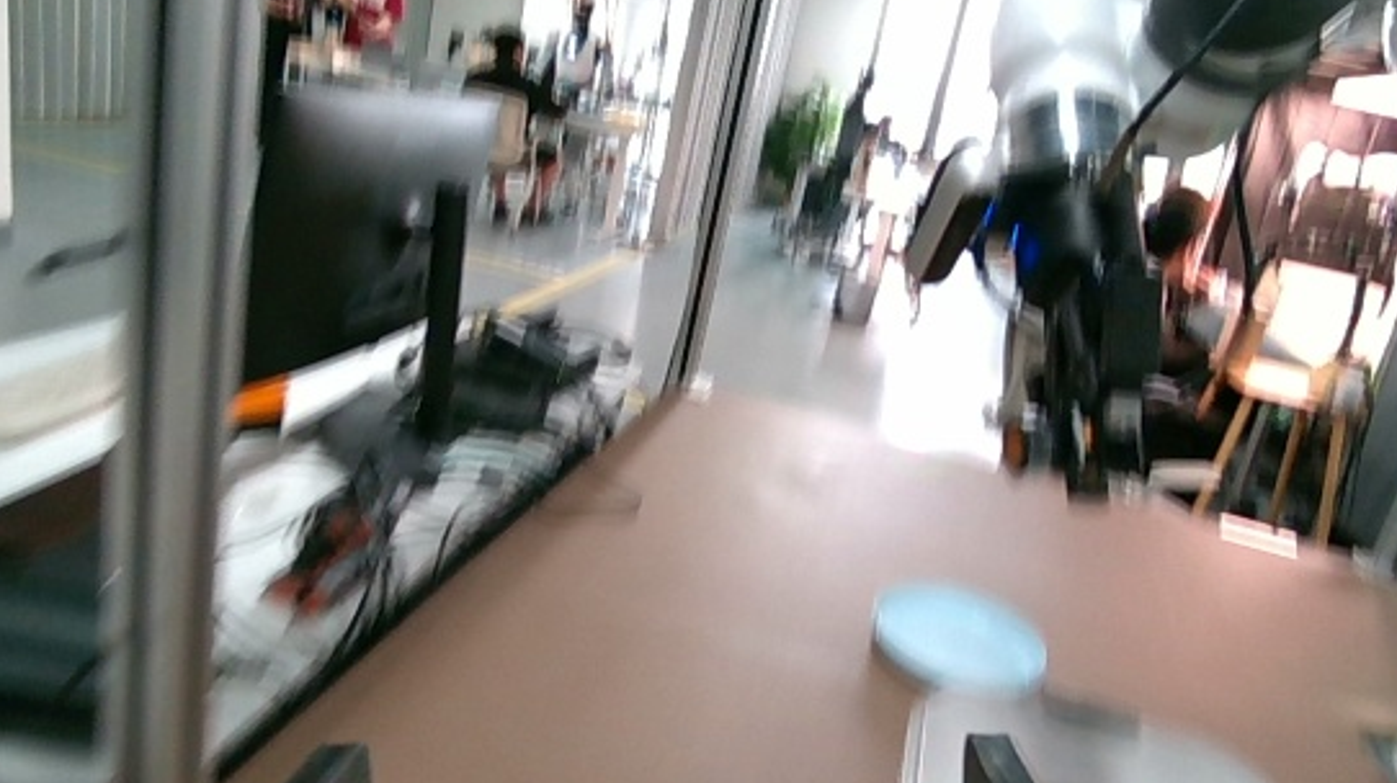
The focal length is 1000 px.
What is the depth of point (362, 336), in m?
1.13
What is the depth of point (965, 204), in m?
0.60
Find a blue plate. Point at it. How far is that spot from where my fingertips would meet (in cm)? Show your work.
Where the fingertips would meet: at (674, 759), depth ≈ 16.4 cm
Blue plate: at (954, 640), depth ≈ 100.5 cm
Ahead = object depth - fingertip depth = 100.5 - 16.4 = 84.1 cm
Right of the fingertips ≈ 22.9 cm
Down from the fingertips ≈ 19.8 cm
Total distance = √(ahead² + right² + down²) = √(84.1² + 22.9² + 19.8²) = 89.4 cm
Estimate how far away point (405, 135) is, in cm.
114.5
